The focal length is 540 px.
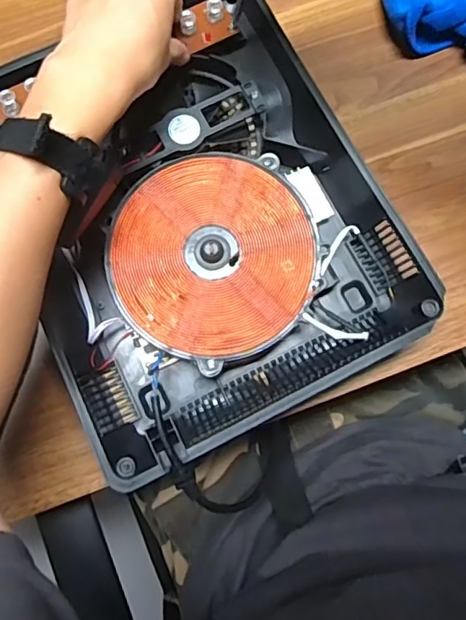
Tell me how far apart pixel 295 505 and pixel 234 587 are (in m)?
0.101

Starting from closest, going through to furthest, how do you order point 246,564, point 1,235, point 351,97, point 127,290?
1. point 1,235
2. point 127,290
3. point 351,97
4. point 246,564

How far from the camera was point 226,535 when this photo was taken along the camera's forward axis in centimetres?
54.6

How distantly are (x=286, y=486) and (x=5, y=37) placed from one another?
0.499 metres

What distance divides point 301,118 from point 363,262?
0.133 m

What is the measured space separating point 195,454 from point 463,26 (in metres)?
0.423

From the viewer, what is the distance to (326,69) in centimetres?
47.9

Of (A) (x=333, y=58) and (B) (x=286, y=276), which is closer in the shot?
(B) (x=286, y=276)

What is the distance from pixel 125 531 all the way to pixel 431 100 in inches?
23.41

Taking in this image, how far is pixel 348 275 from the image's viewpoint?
0.444 m

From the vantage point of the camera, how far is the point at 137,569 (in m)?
0.680

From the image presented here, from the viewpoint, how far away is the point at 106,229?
1.329 ft

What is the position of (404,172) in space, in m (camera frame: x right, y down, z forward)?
(0.149, -0.120, 0.471)

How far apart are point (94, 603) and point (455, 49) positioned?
23.35 inches

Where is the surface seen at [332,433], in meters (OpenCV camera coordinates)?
(0.100, 0.124, 0.571)

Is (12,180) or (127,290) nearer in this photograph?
(12,180)

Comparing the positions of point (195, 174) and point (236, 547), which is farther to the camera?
point (236, 547)

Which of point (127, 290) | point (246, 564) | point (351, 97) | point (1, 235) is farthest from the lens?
point (246, 564)

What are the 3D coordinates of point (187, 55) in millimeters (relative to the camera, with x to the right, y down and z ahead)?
(-37, -207, 421)

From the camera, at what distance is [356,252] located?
1.434ft

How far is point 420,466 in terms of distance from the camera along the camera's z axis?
1.809 feet

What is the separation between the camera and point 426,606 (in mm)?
314

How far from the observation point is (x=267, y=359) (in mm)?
432
